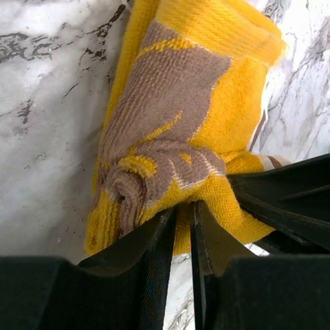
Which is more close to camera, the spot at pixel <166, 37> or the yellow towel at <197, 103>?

The spot at pixel <166, 37>

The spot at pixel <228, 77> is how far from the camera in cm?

15.0 centimetres

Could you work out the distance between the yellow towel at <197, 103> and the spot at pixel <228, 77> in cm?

2.4 centimetres

